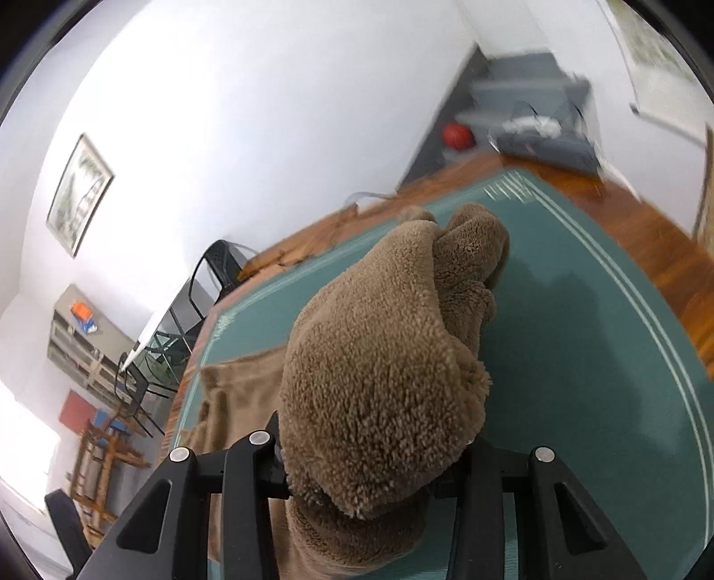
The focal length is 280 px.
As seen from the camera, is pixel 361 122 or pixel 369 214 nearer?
pixel 369 214

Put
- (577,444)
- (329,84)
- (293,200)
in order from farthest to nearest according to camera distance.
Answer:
(293,200), (329,84), (577,444)

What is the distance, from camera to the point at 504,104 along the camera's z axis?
3.308 feet

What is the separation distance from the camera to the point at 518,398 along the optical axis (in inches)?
8.11

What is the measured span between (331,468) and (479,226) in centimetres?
11.8

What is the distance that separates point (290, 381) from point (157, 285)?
278.3cm

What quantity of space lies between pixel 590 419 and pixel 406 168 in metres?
1.929

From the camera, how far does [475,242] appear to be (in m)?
0.117

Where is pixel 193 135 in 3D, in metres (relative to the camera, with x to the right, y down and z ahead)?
(-1.189, -1.262, 1.376)

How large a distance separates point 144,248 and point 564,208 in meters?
2.733

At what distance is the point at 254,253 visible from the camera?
2026 millimetres

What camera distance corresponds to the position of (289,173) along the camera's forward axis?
5.474ft

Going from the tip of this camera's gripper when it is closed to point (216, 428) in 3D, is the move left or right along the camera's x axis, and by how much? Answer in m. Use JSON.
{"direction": "left", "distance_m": 0.204}

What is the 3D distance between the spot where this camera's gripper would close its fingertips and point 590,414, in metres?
0.193

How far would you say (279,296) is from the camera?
0.572m

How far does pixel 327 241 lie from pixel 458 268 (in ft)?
1.809

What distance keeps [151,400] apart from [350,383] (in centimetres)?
352.2

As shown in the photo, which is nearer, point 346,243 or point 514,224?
point 514,224

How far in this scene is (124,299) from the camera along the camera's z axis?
209.6cm

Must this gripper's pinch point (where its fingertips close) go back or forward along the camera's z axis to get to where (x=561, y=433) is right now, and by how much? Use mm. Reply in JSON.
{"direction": "forward", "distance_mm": 36}

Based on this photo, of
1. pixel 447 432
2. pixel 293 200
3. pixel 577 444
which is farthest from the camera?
pixel 293 200

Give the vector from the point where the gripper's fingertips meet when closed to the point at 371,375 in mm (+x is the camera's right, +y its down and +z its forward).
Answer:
(1, -22, -64)

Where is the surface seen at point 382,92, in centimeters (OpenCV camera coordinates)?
(12.8, -143.4, 136.1)

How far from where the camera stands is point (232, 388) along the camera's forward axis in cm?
35.0

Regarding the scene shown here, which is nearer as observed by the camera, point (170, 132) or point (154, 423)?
point (170, 132)

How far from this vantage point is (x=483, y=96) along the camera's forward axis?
3.856 ft

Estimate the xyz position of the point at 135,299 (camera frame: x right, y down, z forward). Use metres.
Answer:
(-2.308, -0.162, 2.123)
